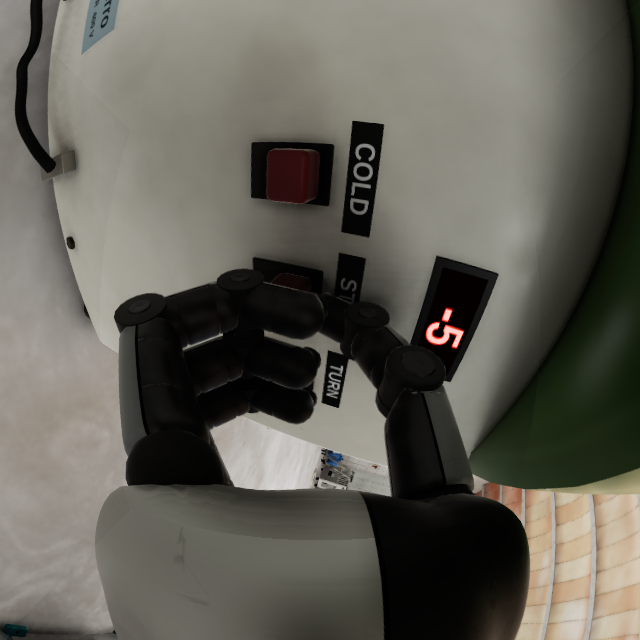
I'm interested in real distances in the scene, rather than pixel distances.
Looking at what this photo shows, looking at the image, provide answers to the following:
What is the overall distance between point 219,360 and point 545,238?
0.139 metres

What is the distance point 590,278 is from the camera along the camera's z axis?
0.085m

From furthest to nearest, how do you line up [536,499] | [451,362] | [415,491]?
[536,499]
[451,362]
[415,491]

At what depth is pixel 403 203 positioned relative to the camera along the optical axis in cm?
10.6

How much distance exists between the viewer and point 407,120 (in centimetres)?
8.6

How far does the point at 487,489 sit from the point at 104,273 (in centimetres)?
598.5

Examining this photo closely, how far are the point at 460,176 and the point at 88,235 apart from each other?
29.4 cm

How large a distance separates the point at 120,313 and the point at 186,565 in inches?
2.76

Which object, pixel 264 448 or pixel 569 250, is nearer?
pixel 569 250

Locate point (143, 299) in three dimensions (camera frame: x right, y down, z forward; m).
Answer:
(-0.054, -0.006, 0.074)

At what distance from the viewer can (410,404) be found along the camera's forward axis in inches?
3.05

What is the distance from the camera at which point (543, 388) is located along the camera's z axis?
0.109 metres

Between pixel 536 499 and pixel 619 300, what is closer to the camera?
pixel 619 300

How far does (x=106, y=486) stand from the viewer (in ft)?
1.215

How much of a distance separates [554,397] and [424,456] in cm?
9.0

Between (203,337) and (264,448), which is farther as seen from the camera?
(264,448)

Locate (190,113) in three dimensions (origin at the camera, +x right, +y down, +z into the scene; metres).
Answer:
(-0.068, -0.109, 0.109)

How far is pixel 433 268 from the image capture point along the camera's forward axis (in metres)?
0.115

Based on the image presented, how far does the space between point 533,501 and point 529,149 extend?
4.636m

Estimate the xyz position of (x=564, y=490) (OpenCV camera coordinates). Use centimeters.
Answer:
(11.9, 8.3, 8.1)

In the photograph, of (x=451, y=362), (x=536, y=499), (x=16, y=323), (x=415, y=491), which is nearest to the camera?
(x=415, y=491)

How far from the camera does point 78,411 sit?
315 mm

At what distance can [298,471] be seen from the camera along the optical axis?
2.419 metres
